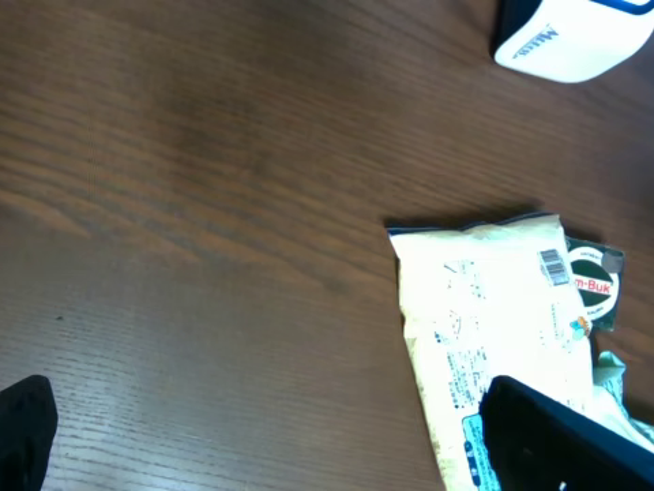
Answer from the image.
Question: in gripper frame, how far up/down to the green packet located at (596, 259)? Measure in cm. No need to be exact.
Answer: 8 centimetres down

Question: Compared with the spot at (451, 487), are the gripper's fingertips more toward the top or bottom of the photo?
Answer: top

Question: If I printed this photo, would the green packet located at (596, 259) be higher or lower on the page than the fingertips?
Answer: higher

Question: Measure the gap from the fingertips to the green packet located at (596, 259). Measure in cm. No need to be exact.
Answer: 35 centimetres

